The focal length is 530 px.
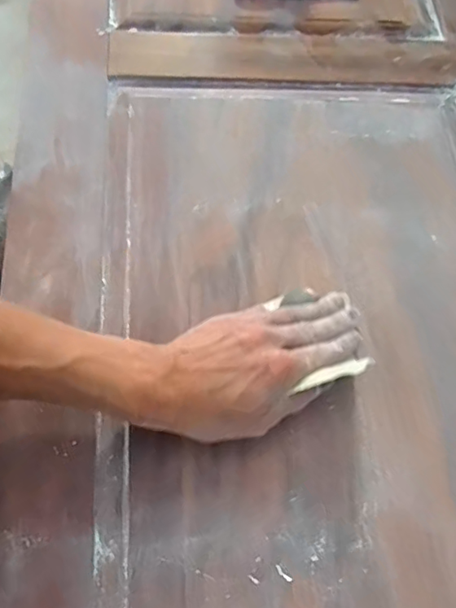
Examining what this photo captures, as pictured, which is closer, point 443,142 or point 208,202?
point 208,202

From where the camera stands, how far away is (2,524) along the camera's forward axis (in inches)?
13.03

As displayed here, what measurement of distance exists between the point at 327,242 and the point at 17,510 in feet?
1.04

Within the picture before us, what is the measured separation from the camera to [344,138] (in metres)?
0.51

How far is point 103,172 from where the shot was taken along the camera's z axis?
1.511 feet

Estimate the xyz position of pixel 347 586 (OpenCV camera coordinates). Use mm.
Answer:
(76, 189, 356)

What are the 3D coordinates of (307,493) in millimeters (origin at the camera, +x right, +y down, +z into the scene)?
(52, 135, 376)

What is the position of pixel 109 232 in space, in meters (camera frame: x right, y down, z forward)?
(-0.102, -0.057, 0.438)

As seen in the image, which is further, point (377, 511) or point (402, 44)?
point (402, 44)

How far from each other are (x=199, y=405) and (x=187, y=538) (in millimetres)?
94

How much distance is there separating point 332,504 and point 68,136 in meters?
0.37

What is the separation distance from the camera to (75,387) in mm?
310

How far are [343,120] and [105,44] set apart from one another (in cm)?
23.8

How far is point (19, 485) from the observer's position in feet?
1.13

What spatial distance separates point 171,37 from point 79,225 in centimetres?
23.3

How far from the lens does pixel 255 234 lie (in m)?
0.46

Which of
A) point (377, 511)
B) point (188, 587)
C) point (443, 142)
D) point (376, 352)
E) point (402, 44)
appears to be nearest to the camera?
point (188, 587)

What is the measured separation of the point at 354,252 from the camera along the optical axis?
1.518 feet

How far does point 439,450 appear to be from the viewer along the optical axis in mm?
407

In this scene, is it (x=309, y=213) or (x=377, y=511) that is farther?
(x=309, y=213)

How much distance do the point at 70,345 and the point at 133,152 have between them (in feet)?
0.73

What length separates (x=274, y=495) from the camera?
1.221ft

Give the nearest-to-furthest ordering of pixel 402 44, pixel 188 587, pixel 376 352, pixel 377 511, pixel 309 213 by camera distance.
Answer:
1. pixel 188 587
2. pixel 377 511
3. pixel 376 352
4. pixel 309 213
5. pixel 402 44
